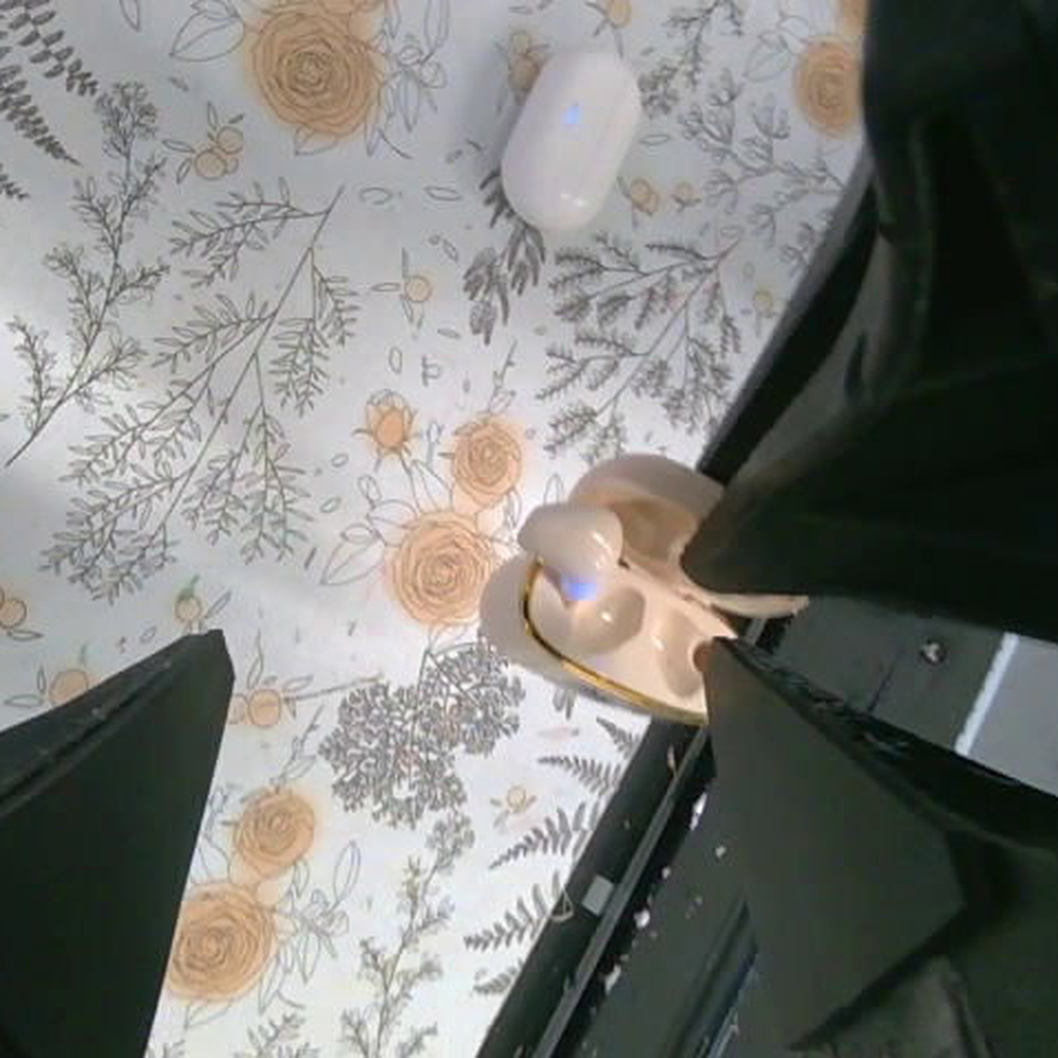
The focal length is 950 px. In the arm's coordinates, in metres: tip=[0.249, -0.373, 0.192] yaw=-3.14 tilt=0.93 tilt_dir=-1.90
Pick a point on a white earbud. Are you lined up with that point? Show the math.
White earbud: at (573, 531)
Where the gripper would land if lowered straight down: (253, 587)
Error right in the image: about 0.024 m
Error up in the image: about 0.020 m
Image right, in the arm's axes = (cos(yaw), sin(yaw)) = (cos(-3.14), sin(-3.14)) = (-1.000, -0.002)
Image up, in the arm's axes = (-sin(yaw), cos(yaw)) = (0.002, -1.000)
Move = error right * image right + error up * image up = 0.024 * (-1.000, -0.002) + 0.020 * (0.002, -1.000) = (-0.024, -0.020) m
Target = tip + move = (0.249, -0.373) + (-0.024, -0.020) = (0.225, -0.393) m
Length of the move = sqrt((-0.024)^2 + (-0.020)^2) = 0.031 m
Lined up (within 0.02 m)? 0.031 >= 0.02, so no
